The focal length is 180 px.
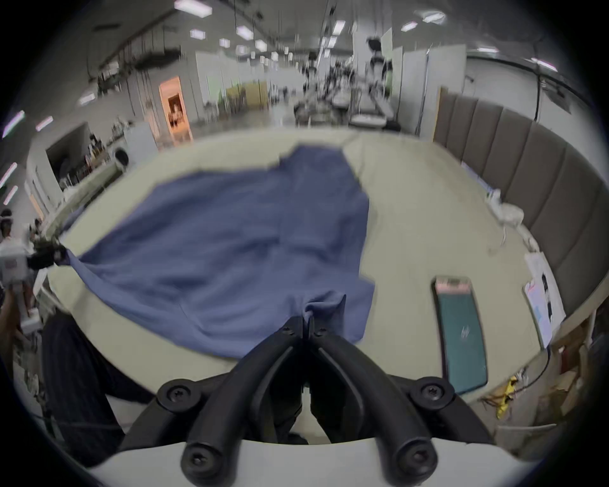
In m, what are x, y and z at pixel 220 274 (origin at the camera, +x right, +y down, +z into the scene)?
(-0.110, 0.040, 0.219)

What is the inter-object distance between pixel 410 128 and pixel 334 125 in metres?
2.54

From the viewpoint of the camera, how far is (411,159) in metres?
0.53

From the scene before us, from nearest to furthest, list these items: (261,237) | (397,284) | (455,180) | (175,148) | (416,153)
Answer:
(397,284) → (261,237) → (455,180) → (416,153) → (175,148)

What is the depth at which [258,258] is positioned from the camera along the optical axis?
23.6 centimetres

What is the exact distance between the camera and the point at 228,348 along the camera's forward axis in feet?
0.47

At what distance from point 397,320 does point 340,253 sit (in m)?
0.12

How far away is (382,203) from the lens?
339 millimetres

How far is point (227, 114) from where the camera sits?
18.025 feet

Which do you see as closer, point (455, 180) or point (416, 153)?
point (455, 180)

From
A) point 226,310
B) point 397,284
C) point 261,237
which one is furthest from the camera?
point 261,237

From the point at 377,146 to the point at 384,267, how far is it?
0.59 m

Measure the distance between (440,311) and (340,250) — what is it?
0.16m

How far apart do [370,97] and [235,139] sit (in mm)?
2157

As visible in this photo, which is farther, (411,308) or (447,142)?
(447,142)

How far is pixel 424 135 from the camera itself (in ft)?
7.43

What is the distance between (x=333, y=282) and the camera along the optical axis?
21.2 centimetres

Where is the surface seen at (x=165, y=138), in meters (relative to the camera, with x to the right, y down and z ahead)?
(-5.346, -4.072, 4.788)

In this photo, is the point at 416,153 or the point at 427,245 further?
the point at 416,153

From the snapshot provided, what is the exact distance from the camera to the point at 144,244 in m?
0.26

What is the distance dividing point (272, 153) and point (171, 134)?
8.00 m

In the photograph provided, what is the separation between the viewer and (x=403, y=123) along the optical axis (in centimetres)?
282.8

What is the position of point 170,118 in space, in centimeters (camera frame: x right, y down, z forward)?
(-547.1, -511.7, 480.2)
